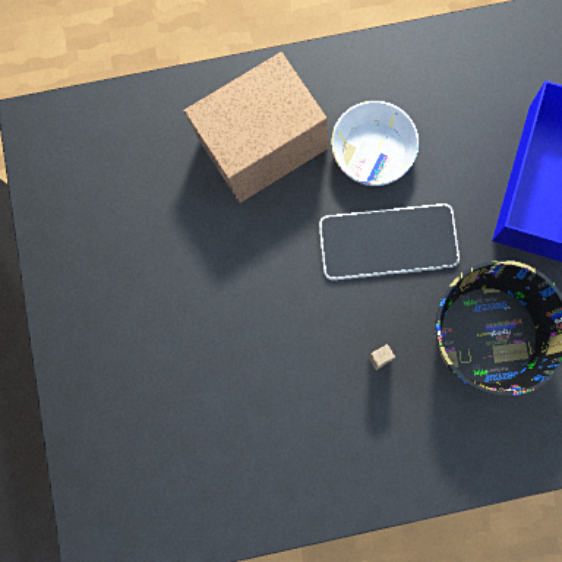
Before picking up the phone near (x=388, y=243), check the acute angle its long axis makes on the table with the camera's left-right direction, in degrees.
5
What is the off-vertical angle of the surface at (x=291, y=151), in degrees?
0
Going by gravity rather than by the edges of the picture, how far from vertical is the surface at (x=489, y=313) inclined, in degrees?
90
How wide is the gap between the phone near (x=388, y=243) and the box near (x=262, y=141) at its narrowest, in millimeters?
66
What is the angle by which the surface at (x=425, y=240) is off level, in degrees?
0
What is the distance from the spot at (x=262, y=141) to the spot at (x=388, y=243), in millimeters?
177
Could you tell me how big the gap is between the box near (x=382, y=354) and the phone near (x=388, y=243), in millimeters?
81
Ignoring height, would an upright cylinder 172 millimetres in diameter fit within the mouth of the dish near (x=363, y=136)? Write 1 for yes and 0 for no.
0
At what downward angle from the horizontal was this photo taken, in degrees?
79
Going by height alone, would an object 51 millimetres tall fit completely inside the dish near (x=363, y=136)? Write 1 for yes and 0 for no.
0
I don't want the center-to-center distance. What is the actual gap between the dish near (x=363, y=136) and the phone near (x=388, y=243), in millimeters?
27
